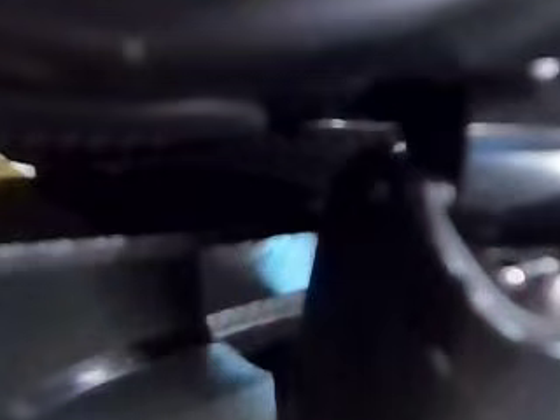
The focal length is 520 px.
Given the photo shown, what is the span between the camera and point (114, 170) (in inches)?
2.80

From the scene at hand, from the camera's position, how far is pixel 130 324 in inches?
3.05

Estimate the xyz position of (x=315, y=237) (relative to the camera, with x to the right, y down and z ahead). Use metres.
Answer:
(0.004, 0.003, 0.063)

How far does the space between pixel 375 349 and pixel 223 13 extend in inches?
1.39

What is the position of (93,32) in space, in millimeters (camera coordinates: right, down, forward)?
(-16, -15, 45)

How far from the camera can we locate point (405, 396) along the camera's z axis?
0.054m

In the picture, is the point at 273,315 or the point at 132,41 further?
the point at 273,315

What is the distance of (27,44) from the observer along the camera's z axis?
1.83 inches

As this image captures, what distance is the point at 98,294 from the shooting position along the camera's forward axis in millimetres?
71

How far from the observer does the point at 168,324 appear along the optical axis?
82 mm

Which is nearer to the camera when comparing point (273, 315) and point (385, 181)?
point (385, 181)

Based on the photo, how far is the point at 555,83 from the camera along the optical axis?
4.8 centimetres

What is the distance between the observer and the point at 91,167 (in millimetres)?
70

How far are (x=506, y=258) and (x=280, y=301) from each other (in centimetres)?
4.8

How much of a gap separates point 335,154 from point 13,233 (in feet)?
0.122

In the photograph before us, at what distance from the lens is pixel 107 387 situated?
0.268 feet

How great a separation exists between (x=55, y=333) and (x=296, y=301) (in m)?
0.041

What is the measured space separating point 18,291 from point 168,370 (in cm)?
3.5

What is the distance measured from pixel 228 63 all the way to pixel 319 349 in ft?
0.113

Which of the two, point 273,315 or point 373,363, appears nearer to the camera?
point 373,363

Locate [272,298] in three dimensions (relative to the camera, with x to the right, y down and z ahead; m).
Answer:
(-0.001, 0.015, 0.089)
